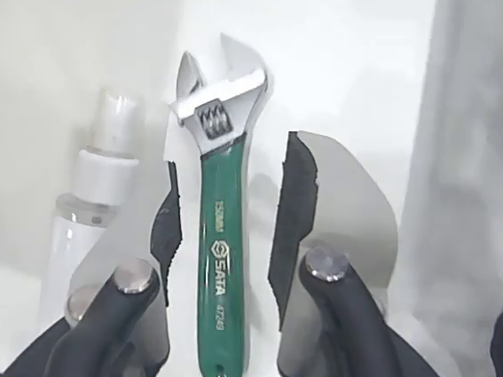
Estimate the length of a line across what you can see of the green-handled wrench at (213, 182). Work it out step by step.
Real size ≈ 15.0 cm
Edge pixels: (200, 372), (224, 36)
Size in pixels = √((224 - 200)² + (372 - 36)²) = 337 px
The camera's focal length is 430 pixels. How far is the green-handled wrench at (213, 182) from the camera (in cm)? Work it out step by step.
Depth = focal length · real size / size in pixels = 430 · 15.0 / 337 = 19.1 cm
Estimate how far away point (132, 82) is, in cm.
19.3
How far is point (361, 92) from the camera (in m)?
0.171
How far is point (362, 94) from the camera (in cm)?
17.1
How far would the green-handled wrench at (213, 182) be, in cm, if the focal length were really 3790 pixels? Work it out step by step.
Depth = focal length · real size / size in pixels = 3790 · 15.0 / 337 = 168.7 cm
